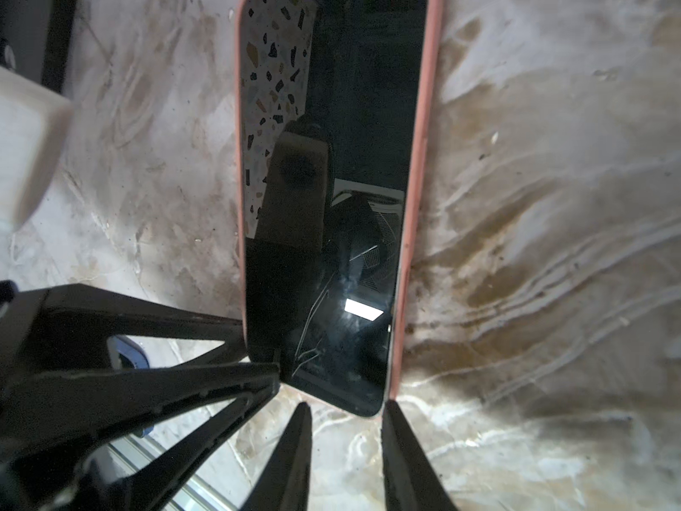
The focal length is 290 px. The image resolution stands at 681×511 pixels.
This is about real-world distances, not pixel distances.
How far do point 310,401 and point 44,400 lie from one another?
0.319 ft

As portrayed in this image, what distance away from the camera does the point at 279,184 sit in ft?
0.383

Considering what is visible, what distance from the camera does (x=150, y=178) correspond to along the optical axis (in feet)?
0.546

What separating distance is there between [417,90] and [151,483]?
0.156m

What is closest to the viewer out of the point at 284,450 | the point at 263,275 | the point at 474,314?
the point at 284,450

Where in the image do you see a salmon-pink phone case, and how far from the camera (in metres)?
[420,146], 0.094 metres

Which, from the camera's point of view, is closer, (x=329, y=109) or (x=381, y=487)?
(x=329, y=109)

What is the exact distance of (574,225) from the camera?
0.081 metres

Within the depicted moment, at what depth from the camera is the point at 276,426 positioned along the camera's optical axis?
0.160 meters

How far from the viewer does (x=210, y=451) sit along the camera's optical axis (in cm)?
11.3

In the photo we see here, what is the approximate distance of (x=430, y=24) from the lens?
86 millimetres

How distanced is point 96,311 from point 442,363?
0.433ft

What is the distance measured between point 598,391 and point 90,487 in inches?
6.23

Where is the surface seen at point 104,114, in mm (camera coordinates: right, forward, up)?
(-141, 174, 79)

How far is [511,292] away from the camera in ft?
0.303

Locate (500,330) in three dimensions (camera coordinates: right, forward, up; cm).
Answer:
(5.5, 9.6, -2.4)

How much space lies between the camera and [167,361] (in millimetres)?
199

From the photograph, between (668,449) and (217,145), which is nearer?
(668,449)
